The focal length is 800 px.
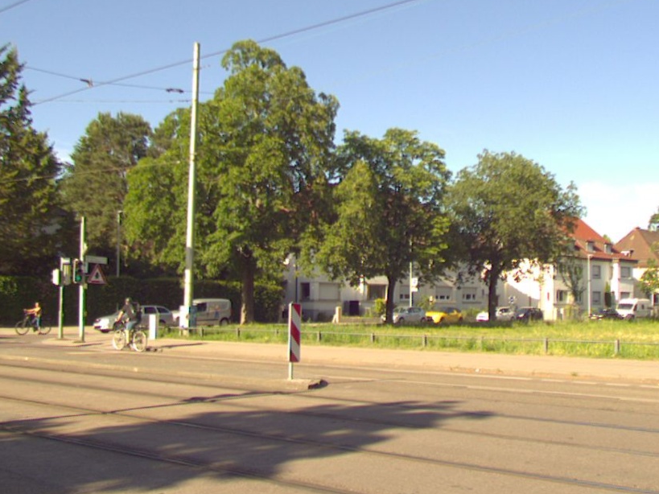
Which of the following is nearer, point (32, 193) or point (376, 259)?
point (376, 259)

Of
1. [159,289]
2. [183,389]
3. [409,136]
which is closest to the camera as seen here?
[183,389]

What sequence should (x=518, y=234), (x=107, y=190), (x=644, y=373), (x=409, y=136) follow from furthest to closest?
(x=107, y=190) > (x=518, y=234) > (x=409, y=136) > (x=644, y=373)

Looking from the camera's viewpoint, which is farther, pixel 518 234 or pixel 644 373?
pixel 518 234

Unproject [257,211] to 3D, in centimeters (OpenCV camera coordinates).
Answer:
(-351, -168, 3911)

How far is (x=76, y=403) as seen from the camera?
11.3 m

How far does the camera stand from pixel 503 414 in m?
10.2

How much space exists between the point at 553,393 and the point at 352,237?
80.3 feet

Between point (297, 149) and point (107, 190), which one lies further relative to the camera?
point (107, 190)

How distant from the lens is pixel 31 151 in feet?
157

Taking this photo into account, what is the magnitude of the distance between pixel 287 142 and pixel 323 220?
628 centimetres

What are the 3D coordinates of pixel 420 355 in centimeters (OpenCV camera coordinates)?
(268, 310, 2359)

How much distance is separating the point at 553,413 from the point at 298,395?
398 cm

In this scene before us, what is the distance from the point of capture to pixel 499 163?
52.3 metres

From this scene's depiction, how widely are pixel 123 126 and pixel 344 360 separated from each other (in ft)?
194

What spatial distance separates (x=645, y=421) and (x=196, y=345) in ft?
72.0

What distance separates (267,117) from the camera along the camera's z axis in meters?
41.7

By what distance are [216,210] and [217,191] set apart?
211 cm

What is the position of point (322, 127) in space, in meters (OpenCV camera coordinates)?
(-0.33, -5.29, 36.77)

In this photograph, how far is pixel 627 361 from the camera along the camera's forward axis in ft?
66.4

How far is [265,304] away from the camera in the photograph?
5851cm

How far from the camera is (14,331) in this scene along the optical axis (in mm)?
40756

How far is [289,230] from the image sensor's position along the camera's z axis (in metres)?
36.0
